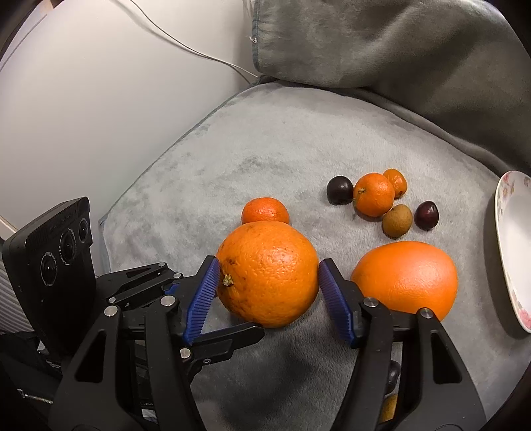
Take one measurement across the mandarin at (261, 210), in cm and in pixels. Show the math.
Real size ~ 3.7 cm
Edge pixels: (242, 210), (287, 210)
Apparent size = 287 - 242 = 45 px
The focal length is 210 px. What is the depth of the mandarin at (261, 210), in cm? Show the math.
Depth = focal length * real size / apparent size = 210 * 3.7 / 45 = 17.3 cm
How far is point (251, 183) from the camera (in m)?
0.221
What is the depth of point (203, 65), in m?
0.286
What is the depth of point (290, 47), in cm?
25.2
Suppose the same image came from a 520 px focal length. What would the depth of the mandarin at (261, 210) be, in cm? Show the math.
Depth = focal length * real size / apparent size = 520 * 3.7 / 45 = 42.8 cm
